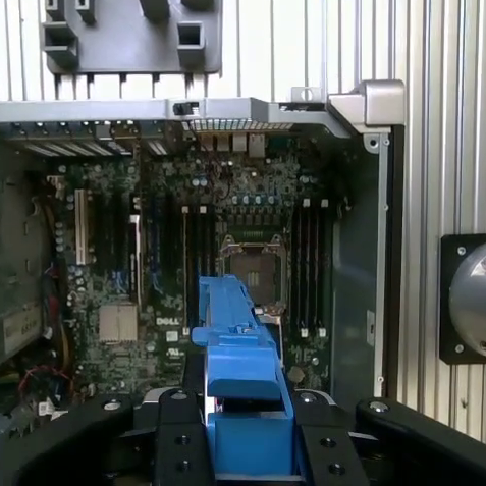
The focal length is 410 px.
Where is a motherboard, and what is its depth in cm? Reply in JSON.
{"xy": [176, 230], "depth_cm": 46.9}
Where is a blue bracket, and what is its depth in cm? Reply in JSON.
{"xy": [252, 442], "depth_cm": 10.5}
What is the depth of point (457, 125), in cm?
47.6
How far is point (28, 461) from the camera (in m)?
0.09
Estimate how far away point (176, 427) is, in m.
0.10
